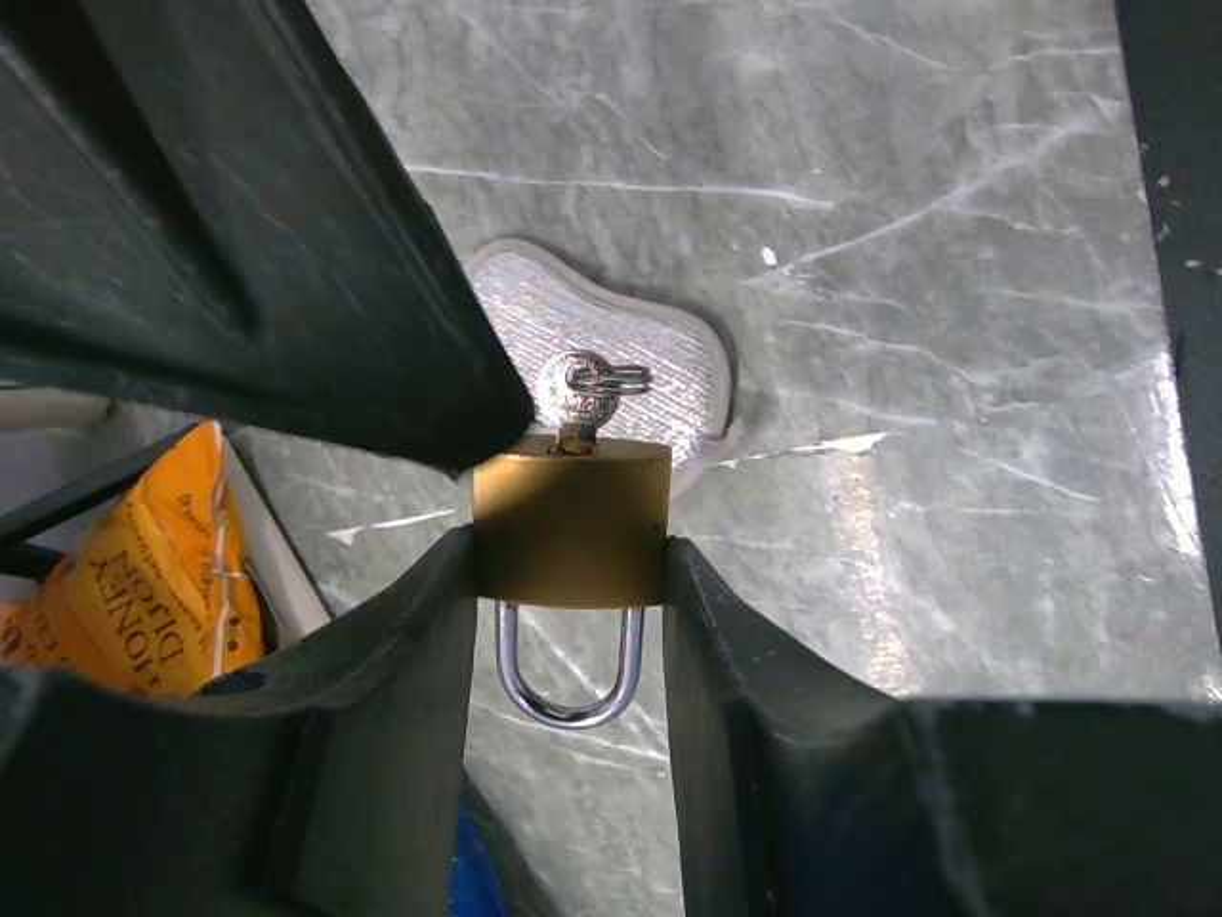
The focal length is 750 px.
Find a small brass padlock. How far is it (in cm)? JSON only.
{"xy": [575, 505], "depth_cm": 13.6}
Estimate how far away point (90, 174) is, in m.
0.072
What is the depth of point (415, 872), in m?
0.090
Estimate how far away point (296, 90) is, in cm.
7.6
